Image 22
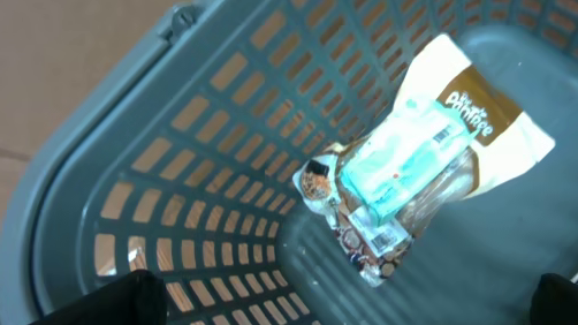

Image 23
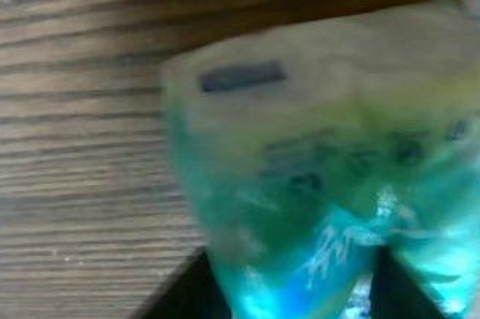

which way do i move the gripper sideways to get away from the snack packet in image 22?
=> left
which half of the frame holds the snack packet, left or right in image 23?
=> right
